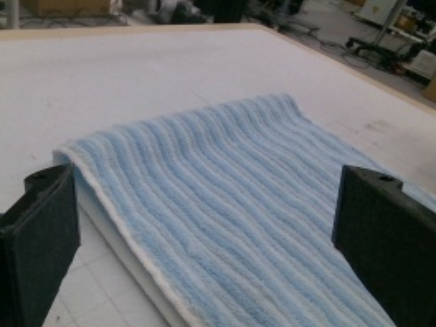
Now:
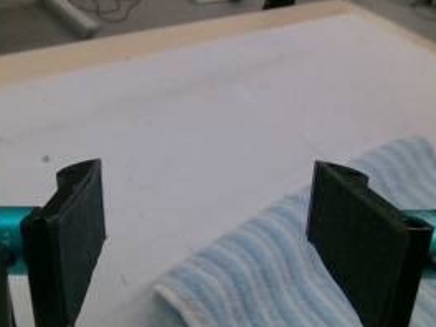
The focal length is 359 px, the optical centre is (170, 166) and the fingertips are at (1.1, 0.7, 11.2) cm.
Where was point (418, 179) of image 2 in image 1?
[280, 119]
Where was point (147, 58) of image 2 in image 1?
[77, 39]
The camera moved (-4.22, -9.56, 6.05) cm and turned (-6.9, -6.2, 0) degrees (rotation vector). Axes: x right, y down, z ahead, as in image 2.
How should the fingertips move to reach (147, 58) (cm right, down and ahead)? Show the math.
In image 1: (77, 39)
Lens distortion: small
Corrected for the turn = (77, 39) rotated by (6.9, 6.2, 0) degrees = (114, -9)
Shift in y = -9 - 58 = -67 px
Pixels from centre = -9 - 166 = -175 px
Depth = (focal length * move down - pixels from centre * move ahead) / shift = (359 * (-9.56) - (-175) * 6.05) / (-67) = (-3432.04 - (-1058.75)) / (-67) = -2373.29 / (-67) = 35.4 cm
Right of the camera = (x - centre x) * depth / focal length = (147 - 170) * 35.4 / 359 = -2.3 cm
Down from the camera = (y - centre y) * depth / focal length = (58 - 166) * 35.4 / 359 = -10.6 cm
Offset = (right, down, depth) - fingertips = (-2.3, -10.6, 35.4) - (1.1, 0.7, 11.2) = (-3.4, -11.3, 24.2) cm
If I closed now, would that point be between the fingertips? no
